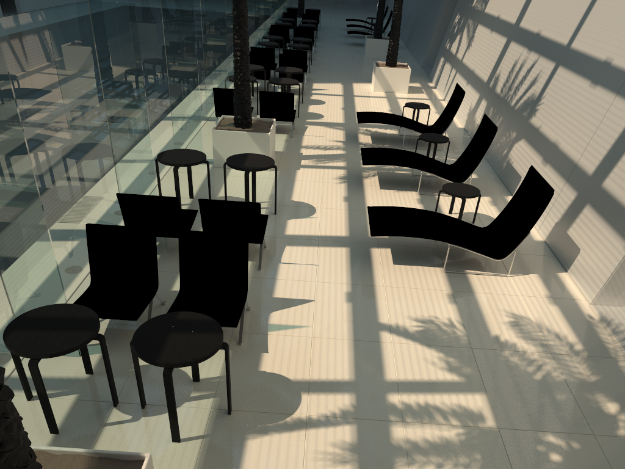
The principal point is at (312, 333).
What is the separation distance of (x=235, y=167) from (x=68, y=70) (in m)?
2.37

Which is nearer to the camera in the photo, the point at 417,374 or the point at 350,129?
the point at 417,374

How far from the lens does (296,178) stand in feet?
30.3

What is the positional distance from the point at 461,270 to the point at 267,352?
3.03m

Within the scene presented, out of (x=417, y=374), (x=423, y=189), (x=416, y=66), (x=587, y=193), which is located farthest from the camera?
(x=416, y=66)

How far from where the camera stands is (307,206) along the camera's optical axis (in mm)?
8266

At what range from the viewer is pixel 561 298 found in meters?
6.39

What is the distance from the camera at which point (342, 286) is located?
6.33m

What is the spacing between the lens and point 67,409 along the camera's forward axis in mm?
4451

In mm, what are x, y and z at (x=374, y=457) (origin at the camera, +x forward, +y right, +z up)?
(4214, 491, -982)

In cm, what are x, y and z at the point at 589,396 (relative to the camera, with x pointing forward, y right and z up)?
(496, 258, -59)

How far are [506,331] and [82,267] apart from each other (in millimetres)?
4788

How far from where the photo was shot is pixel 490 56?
12046 millimetres

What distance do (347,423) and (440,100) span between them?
43.2ft

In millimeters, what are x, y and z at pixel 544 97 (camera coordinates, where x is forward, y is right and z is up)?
(8871, 3862, 3935)

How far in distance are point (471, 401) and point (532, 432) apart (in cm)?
57

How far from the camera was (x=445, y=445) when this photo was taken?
14.3ft

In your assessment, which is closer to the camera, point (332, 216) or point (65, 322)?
point (65, 322)

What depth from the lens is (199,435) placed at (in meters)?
4.30

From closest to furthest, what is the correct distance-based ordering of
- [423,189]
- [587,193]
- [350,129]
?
[587,193] → [423,189] → [350,129]

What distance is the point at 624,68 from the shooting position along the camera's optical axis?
6.83 m

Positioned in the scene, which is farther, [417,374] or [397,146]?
[397,146]

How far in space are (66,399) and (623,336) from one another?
18.6ft
